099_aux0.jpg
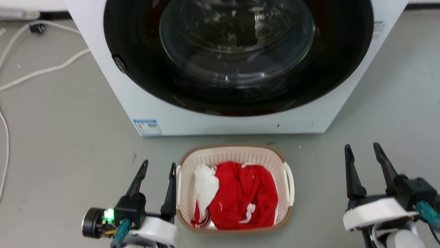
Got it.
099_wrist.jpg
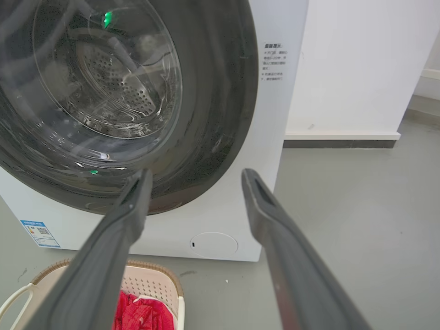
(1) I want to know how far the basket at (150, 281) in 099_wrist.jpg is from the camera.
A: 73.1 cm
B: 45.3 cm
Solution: B: 45.3 cm
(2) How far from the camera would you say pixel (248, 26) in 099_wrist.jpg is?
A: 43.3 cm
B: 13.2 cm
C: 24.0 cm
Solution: C: 24.0 cm
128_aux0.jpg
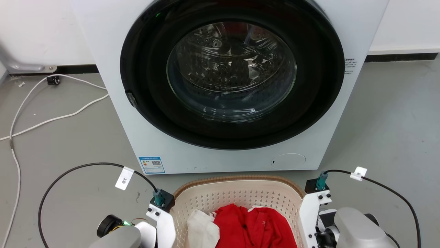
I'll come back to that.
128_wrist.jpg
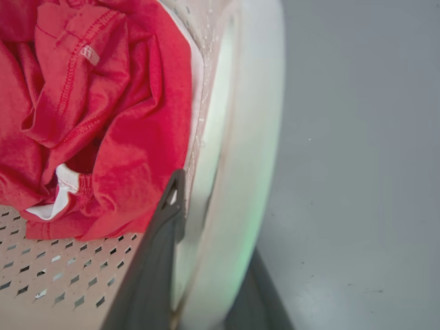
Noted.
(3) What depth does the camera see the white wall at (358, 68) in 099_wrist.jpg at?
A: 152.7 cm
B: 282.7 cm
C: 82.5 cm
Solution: C: 82.5 cm
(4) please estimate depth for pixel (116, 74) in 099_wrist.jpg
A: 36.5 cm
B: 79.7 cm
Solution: A: 36.5 cm
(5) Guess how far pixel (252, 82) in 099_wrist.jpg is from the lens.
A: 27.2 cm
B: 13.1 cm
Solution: A: 27.2 cm
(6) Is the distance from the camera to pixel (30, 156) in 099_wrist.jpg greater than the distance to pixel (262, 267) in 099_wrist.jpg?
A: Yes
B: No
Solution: B: No
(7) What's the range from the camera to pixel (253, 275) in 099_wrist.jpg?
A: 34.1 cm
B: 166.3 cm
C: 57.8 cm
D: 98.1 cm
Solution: C: 57.8 cm
